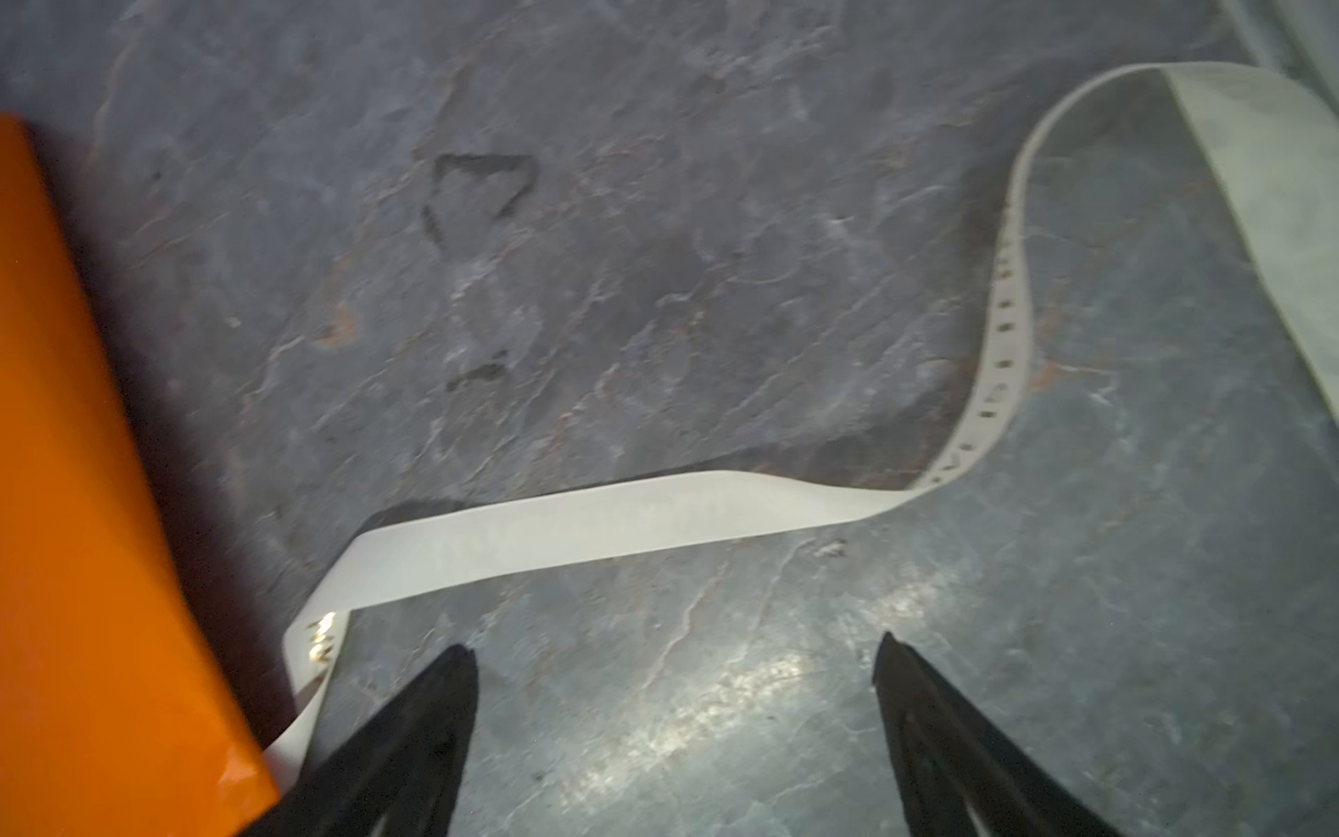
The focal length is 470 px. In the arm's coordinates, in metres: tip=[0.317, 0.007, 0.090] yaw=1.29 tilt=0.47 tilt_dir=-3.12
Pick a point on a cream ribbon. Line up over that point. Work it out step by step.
Cream ribbon: pixel (374, 573)
Where the gripper would land: (702, 546)
Offset right in the image ≈ -0.126 m
Offset up in the image ≈ -0.012 m
Image right, in the arm's axes = (cos(yaw), sin(yaw)) = (cos(1.29), sin(1.29)) = (0.277, 0.961)
Image up, in the arm's axes = (-sin(yaw), cos(yaw)) = (-0.961, 0.277)
Move = offset right × image right + offset up × image up = -0.126 × (0.277, 0.961) + (-0.012) × (-0.961, 0.277) = (-0.023, -0.124) m
New position = tip + move = (0.317, 0.007) + (-0.023, -0.124) = (0.294, -0.117) m
Length of the move = √((-0.023)² + (-0.124)²) = 0.126 m
Already lined up (within 0.02 m)? 0.126 ≥ 0.02, so no
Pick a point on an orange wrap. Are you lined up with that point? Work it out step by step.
Orange wrap: pixel (127, 748)
Where the gripper would land: (702, 546)
Offset right in the image ≈ -0.208 m
Offset up in the image ≈ -0.069 m
Image right, in the arm's axes = (cos(yaw), sin(yaw)) = (cos(1.29), sin(1.29)) = (0.277, 0.961)
Image up, in the arm's axes = (-sin(yaw), cos(yaw)) = (-0.961, 0.277)
Move = offset right × image right + offset up × image up = -0.208 × (0.277, 0.961) + (-0.069) × (-0.961, 0.277) = (0.009, -0.219) m
New position = tip + move = (0.317, 0.007) + (0.009, -0.219) = (0.326, -0.212) m
Length of the move = √(0.009² + (-0.219)²) = 0.219 m
Lined up (within 0.02 m)? 0.219 ≥ 0.02, so no
